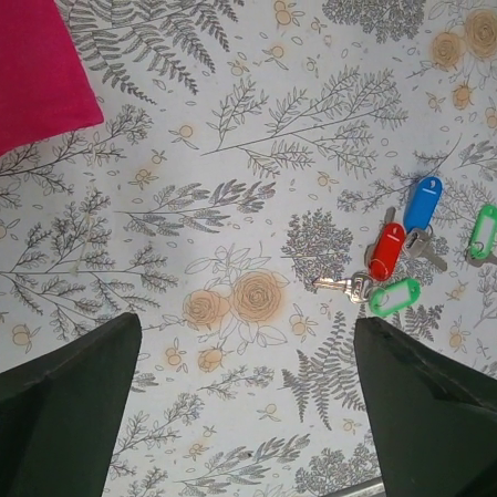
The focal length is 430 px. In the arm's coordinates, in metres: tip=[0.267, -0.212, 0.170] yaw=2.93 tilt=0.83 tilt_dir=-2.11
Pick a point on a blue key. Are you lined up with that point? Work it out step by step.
Blue key: at (422, 204)
Where the gripper would land, going straight down: (172, 274)
Gap right in the picture ≈ 0.199 m
Gap up in the picture ≈ 0.051 m
Picture right, in the arm's axes = (cos(yaw), sin(yaw)) = (cos(2.93), sin(2.93)) = (-0.978, 0.210)
Picture up, in the arm's axes = (-sin(yaw), cos(yaw)) = (-0.210, -0.978)
Move = gap right * picture right + gap up * picture up = 0.199 * (-0.978, 0.210) + 0.051 * (-0.210, -0.978) = (-0.205, -0.008) m
Target = tip + move = (0.267, -0.212) + (-0.205, -0.008) = (0.062, -0.220) m
Length of the move = sqrt((-0.205)^2 + (-0.008)^2) = 0.205 m
Lined up (within 0.02 m)? 0.205 >= 0.02, so no
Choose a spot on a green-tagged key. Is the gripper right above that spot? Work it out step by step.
Green-tagged key: at (393, 296)
Where the gripper would land, going straight down: (172, 274)
Gap right in the picture ≈ 0.179 m
Gap up in the picture ≈ -0.024 m
Picture right, in the arm's axes = (cos(yaw), sin(yaw)) = (cos(2.93), sin(2.93)) = (-0.978, 0.210)
Picture up, in the arm's axes = (-sin(yaw), cos(yaw)) = (-0.210, -0.978)
Move = gap right * picture right + gap up * picture up = 0.179 * (-0.978, 0.210) + (-0.024) * (-0.210, -0.978) = (-0.170, 0.061) m
Target = tip + move = (0.267, -0.212) + (-0.170, 0.061) = (0.097, -0.151) m
Length of the move = sqrt((-0.170)^2 + 0.061^2) = 0.181 m
Lined up (within 0.02 m)? 0.181 >= 0.02, so no
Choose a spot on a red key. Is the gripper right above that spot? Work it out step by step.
Red key: at (385, 250)
Where the gripper would land, going straight down: (172, 274)
Gap right in the picture ≈ 0.168 m
Gap up in the picture ≈ 0.014 m
Picture right, in the arm's axes = (cos(yaw), sin(yaw)) = (cos(2.93), sin(2.93)) = (-0.978, 0.210)
Picture up, in the arm's axes = (-sin(yaw), cos(yaw)) = (-0.210, -0.978)
Move = gap right * picture right + gap up * picture up = 0.168 * (-0.978, 0.210) + 0.014 * (-0.210, -0.978) = (-0.167, 0.022) m
Target = tip + move = (0.267, -0.212) + (-0.167, 0.022) = (0.100, -0.190) m
Length of the move = sqrt((-0.167)^2 + 0.022^2) = 0.168 m
Lined up (within 0.02 m)? 0.168 >= 0.02, so no
